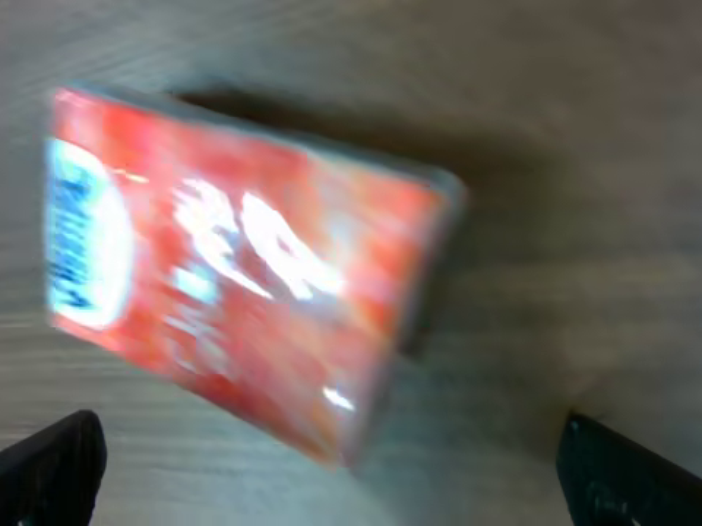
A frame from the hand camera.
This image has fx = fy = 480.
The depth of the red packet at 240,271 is 79 mm.
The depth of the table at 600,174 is 87 mm.
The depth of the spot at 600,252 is 90 mm.
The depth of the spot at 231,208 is 77 mm.
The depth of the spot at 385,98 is 96 mm.
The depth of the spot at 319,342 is 78 mm.
